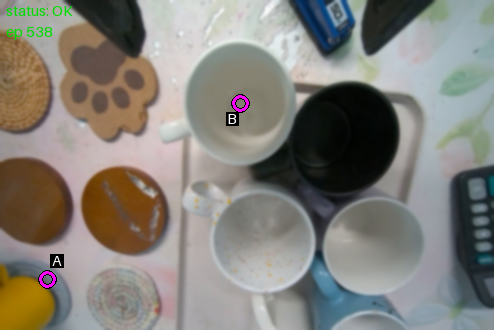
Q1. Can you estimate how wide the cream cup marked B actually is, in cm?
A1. 8.1 centimeters

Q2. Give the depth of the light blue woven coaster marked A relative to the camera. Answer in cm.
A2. 32.2 centimeters

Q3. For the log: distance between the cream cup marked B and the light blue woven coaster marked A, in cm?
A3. 36.2 centimeters

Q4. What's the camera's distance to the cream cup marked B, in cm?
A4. 25.2 centimeters

